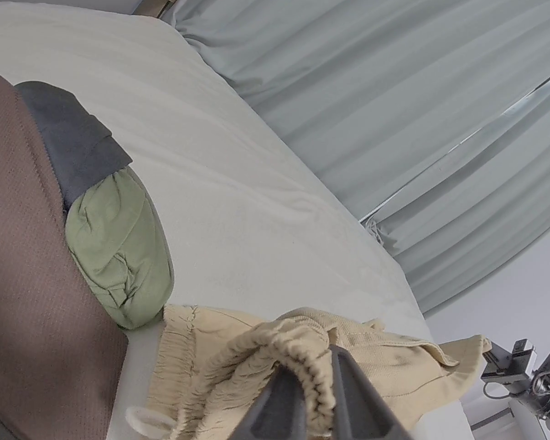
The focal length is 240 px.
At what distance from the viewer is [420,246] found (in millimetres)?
1443

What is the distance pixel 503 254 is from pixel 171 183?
228.5 cm

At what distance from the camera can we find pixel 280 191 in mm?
621

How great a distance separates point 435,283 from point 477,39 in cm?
168.4

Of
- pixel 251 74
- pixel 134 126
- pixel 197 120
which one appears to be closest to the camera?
pixel 134 126

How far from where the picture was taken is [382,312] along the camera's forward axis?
0.646 metres

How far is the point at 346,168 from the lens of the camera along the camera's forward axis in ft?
3.850

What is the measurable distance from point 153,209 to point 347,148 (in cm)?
104.7

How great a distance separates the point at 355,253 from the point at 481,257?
1449mm

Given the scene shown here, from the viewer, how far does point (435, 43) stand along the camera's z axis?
75.7 cm

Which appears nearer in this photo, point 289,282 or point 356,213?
point 289,282

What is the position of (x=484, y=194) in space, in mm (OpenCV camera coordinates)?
(1306, -176, 1133)

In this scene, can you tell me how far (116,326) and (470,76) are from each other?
147.6 centimetres

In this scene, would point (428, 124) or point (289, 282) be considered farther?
point (428, 124)

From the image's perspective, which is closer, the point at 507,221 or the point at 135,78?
the point at 135,78

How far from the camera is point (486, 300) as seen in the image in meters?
1.432

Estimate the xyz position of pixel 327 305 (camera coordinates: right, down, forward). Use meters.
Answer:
(0.098, 0.166, 0.432)

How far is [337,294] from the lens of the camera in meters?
0.499

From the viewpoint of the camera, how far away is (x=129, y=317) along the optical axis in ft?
0.548

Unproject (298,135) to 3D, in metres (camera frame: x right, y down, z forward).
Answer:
(0.103, -0.404, 1.095)

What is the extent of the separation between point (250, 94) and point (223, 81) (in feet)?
0.451

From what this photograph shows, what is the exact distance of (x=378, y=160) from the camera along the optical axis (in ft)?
3.693

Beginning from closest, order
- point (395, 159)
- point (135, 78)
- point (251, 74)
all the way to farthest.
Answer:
point (135, 78) < point (251, 74) < point (395, 159)
